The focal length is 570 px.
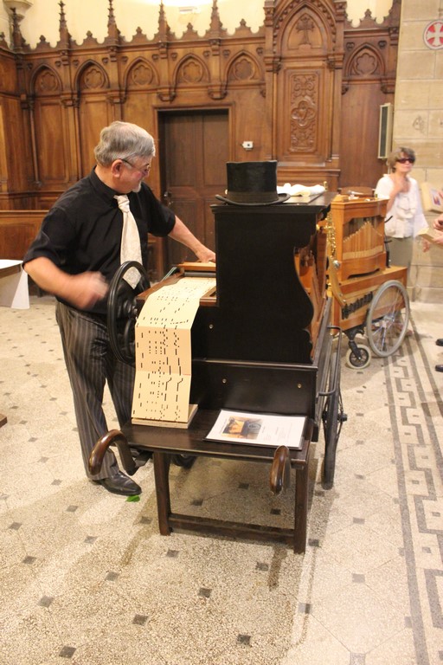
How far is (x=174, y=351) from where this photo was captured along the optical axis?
203 cm

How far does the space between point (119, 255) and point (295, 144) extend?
5.40m

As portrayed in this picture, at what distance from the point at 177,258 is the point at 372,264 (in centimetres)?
440

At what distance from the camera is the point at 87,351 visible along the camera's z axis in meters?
2.56

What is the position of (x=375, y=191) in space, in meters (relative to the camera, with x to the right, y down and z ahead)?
(1.32, -1.21, 4.89)

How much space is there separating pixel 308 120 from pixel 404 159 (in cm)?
243

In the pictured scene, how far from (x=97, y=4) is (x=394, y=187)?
5.09 meters

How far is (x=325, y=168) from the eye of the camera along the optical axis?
282 inches

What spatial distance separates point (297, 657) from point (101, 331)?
1500 millimetres

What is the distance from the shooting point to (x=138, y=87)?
7.64 meters

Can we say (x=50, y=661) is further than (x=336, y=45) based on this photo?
No

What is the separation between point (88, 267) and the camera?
96.3 inches

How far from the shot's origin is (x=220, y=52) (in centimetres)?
727

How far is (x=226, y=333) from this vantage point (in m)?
2.07

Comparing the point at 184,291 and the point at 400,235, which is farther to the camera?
the point at 400,235

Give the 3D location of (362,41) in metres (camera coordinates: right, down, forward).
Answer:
(1.70, -3.52, 6.89)

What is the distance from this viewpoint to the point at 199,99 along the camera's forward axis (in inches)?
296

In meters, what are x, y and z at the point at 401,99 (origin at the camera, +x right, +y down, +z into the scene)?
(2.02, -2.61, 6.38)

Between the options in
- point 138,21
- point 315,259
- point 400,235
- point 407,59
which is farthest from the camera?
point 138,21

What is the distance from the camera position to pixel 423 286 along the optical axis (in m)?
6.79

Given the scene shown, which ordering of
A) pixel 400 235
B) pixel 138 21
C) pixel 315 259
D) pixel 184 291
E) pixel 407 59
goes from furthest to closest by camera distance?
pixel 138 21 > pixel 407 59 > pixel 400 235 > pixel 315 259 > pixel 184 291

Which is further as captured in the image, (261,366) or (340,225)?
(340,225)

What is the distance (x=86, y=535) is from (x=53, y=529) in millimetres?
177
